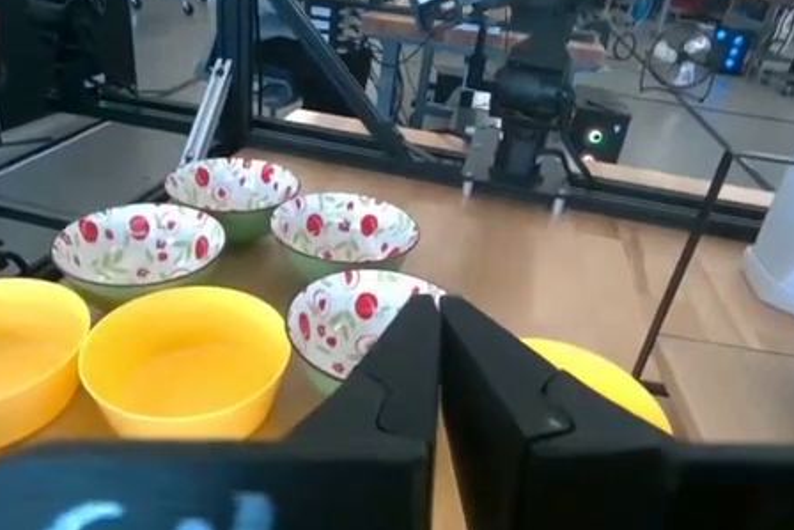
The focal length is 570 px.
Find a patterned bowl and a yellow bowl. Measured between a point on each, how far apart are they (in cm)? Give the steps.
Patterned bowl: at (233, 188), depth ≈ 60.8 cm
Yellow bowl: at (186, 353), depth ≈ 41.6 cm
Offset across the image ≈ 13.6 cm
Depth offset = 60.8 − 41.6 = 19.2 cm
Straight-line distance = √(offset across the image² + depth offset²) = √(13.6² + 19.2²) = 23.5 cm
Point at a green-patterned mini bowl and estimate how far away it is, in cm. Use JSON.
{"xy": [135, 250], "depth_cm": 49.7}
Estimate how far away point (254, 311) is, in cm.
40.8
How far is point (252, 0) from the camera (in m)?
0.708
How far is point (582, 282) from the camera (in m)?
0.580
